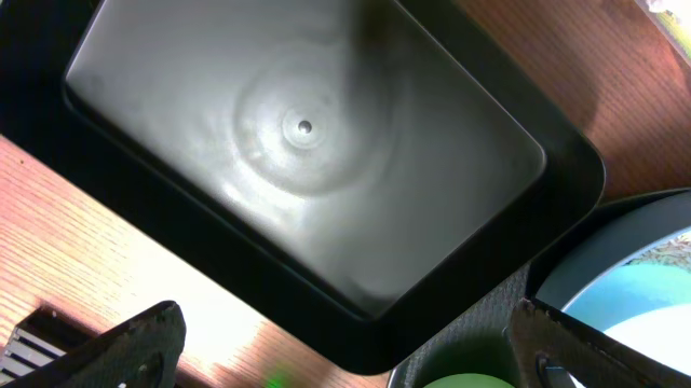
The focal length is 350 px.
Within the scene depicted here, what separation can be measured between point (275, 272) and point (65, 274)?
165 mm

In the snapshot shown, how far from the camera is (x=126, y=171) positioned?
21.5 cm

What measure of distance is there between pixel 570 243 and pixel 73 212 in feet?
1.090

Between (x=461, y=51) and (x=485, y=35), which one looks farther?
(x=461, y=51)

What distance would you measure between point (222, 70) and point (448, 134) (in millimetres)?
136

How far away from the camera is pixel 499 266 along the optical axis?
19.8 centimetres

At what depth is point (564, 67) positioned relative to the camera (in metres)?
0.189

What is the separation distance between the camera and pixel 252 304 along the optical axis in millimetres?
206

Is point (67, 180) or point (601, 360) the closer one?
point (601, 360)

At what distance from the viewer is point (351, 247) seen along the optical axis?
0.772 ft

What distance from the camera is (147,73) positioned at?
20.4 cm

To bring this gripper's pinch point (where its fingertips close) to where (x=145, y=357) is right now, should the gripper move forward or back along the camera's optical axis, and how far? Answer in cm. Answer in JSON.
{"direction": "back", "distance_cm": 1.8}

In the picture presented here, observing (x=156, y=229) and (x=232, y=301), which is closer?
(x=156, y=229)

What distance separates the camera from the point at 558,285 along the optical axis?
0.656 ft

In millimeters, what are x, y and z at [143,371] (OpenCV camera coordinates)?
(-47, 41, 80)

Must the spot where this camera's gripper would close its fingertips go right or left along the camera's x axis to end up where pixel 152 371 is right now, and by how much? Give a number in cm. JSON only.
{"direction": "left", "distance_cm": 4.5}

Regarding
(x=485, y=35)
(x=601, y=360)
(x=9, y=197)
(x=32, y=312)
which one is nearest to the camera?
(x=601, y=360)

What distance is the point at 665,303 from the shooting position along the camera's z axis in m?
0.176

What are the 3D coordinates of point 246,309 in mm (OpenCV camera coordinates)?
(-76, 86, 263)

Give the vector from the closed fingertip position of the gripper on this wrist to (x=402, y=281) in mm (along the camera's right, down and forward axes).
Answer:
(38, 26, 146)

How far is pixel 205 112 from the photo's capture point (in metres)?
0.210

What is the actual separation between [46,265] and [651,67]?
1.355 ft

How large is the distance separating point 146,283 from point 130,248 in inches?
1.20

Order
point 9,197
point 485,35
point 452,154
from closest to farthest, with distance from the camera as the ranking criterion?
point 485,35 → point 452,154 → point 9,197

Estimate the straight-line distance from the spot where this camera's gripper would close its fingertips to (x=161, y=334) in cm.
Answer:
4.5

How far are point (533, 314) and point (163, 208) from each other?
206 mm

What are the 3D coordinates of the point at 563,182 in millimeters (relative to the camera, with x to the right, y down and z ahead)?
(121, -7, 196)
